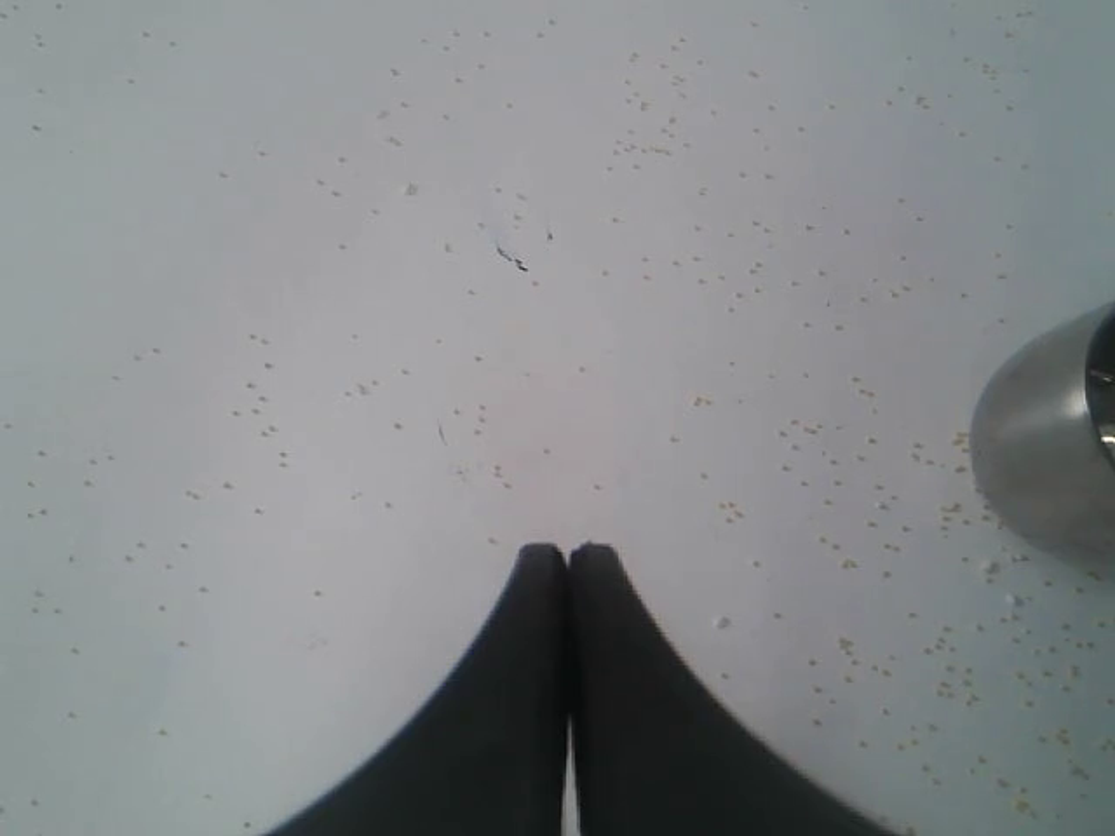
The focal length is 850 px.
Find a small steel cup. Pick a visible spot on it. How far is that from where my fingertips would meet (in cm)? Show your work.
Where the fingertips would meet: at (567, 607), depth ≈ 12.0 cm
Small steel cup: at (1042, 425), depth ≈ 23.5 cm
Ahead = object depth - fingertip depth = 23.5 - 12.0 = 11.5 cm
Right of the fingertips ≈ 13.1 cm
Down from the fingertips ≈ -1.9 cm
Straight-line distance = √(ahead² + right² + down²) = √(11.5² + 13.1² + (-1.9)²) = 17.5 cm
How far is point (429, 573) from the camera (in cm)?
28.8
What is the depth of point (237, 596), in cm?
28.8
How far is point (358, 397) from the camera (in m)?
0.30
